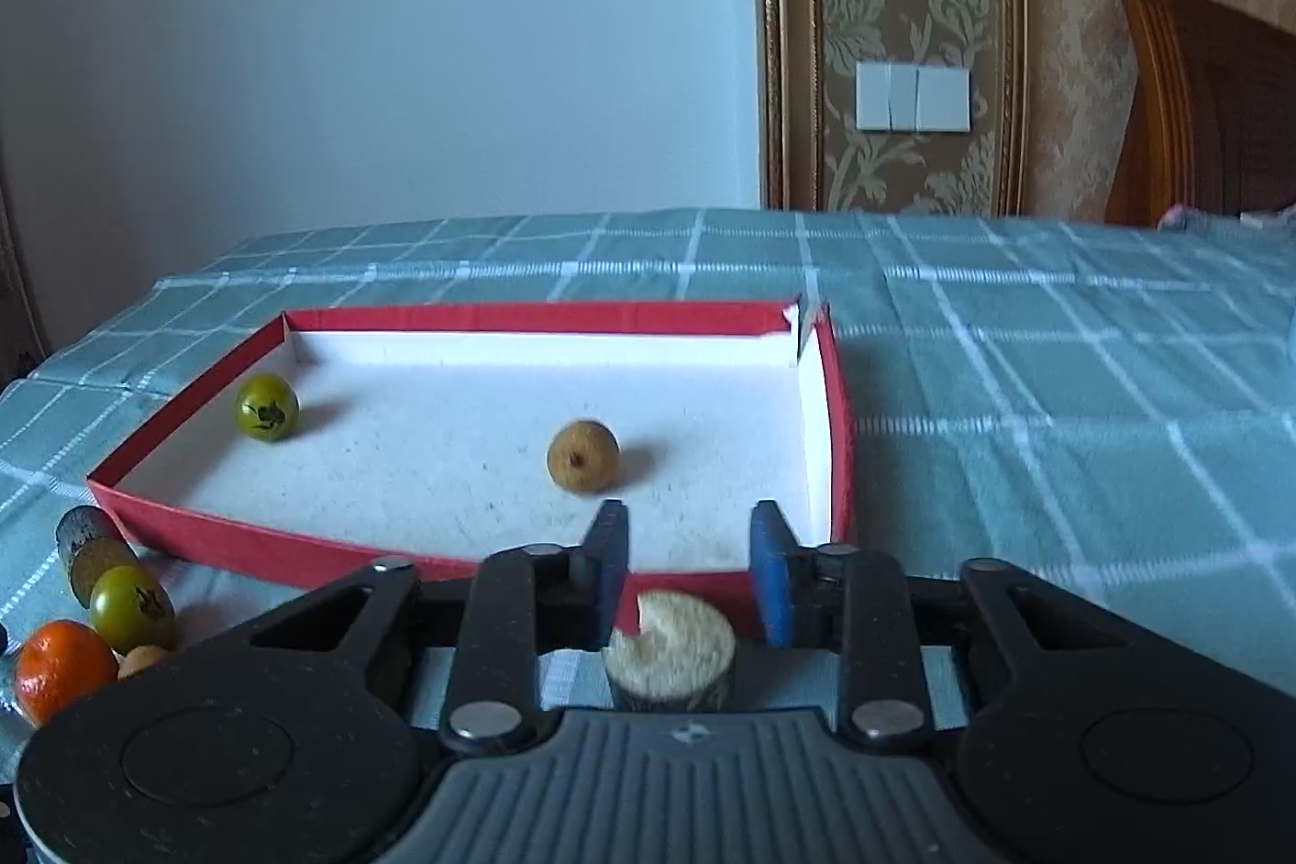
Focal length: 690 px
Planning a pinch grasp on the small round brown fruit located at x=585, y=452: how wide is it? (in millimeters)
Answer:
28 mm.
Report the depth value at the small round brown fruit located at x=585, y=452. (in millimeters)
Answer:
261 mm.
